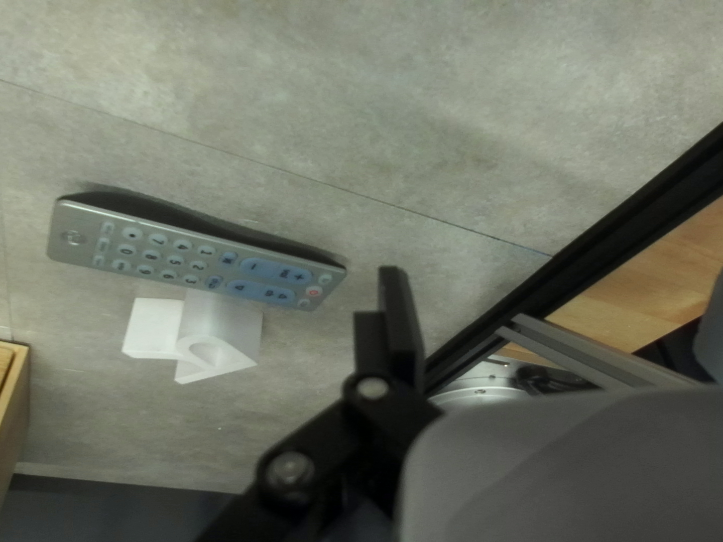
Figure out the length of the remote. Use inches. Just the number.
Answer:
5.9
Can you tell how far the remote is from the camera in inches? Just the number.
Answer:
10.4
